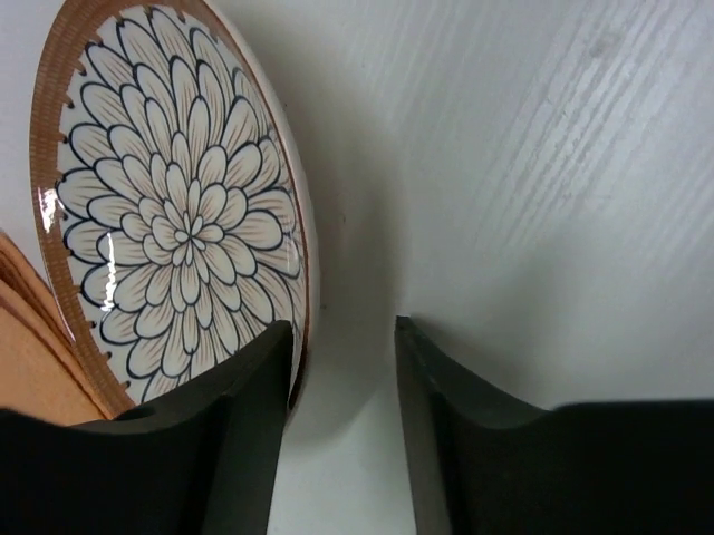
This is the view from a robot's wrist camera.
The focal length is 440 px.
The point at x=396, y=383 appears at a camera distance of 16.1 cm.
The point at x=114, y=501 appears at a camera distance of 4.7 cm.
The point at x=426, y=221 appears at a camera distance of 14.3 cm.
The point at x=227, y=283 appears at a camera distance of 19.0 cm.
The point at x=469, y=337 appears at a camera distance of 14.1 cm.
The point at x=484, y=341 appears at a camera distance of 13.8 cm.
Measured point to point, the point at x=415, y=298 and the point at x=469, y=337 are 2.2 cm apart.
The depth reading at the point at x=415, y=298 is 15.0 cm.
